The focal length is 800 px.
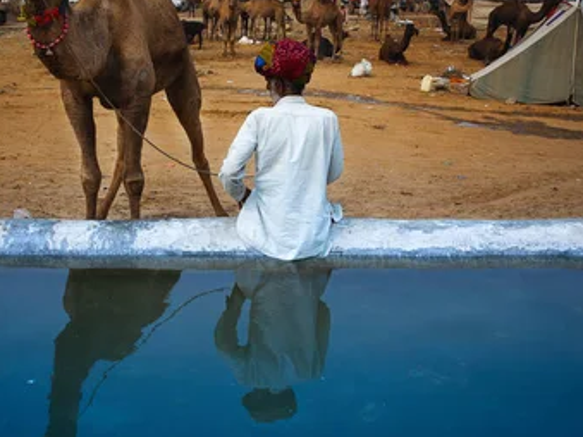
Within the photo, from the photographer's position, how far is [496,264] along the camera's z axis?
14.1 ft

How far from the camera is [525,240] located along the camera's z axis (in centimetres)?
428

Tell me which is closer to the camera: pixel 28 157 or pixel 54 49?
pixel 54 49

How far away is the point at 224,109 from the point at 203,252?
27.1 feet

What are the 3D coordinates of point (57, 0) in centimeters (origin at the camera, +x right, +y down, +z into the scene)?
(-114, -106, 387)

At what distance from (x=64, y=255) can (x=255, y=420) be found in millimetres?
1601

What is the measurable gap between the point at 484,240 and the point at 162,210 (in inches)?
123

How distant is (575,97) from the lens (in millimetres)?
13509

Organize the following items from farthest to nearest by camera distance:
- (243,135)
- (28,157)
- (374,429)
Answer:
(28,157)
(243,135)
(374,429)

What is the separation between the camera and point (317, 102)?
43.1ft

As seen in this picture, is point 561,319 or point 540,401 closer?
point 540,401

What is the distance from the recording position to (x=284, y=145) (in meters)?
3.89

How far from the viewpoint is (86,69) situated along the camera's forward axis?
4.06 m

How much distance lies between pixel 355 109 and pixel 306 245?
8.98 meters

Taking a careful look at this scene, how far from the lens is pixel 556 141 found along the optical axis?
1051cm

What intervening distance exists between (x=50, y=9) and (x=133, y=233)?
3.93ft

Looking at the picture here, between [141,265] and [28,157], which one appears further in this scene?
[28,157]

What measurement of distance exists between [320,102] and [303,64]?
372 inches

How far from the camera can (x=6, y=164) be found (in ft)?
27.3

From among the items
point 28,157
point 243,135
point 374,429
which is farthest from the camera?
point 28,157

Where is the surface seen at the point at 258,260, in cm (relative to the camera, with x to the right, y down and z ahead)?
(-17, 22, 416)

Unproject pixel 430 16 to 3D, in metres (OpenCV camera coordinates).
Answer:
(7.27, -10.58, 42.20)

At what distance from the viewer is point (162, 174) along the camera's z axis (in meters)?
8.00
